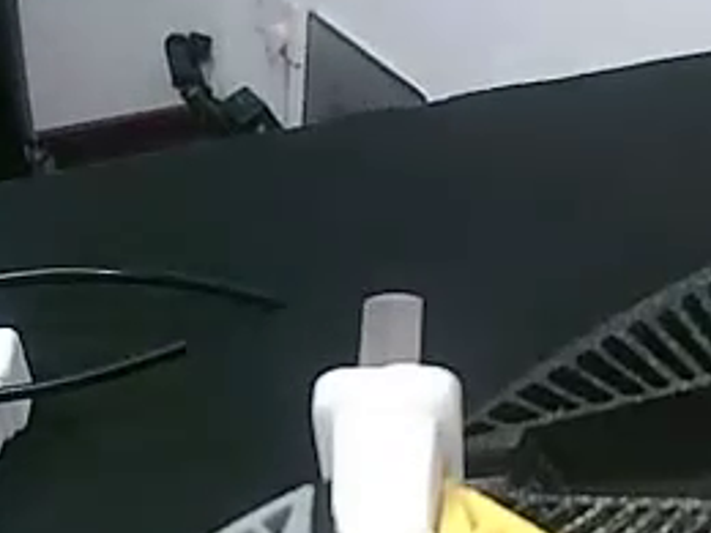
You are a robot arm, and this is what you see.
Looking through the camera, the spot at pixel (34, 274) is about 44.5 centimetres away.
Between the spot at pixel (510, 493) and the spot at pixel (214, 9), the one lying at greater depth is the spot at pixel (214, 9).
The distance between the lens and the spot at pixel (693, 241) is 50.0 centimetres.
Measured in 3D, the distance from the spot at pixel (693, 241) to the spot at pixel (34, 274) is 25.7 centimetres.
The distance between the lens and the spot at pixel (518, 192) is 52.4 centimetres.
Of the two, the spot at pixel (132, 176) and the spot at pixel (460, 56), the farther is the spot at pixel (460, 56).
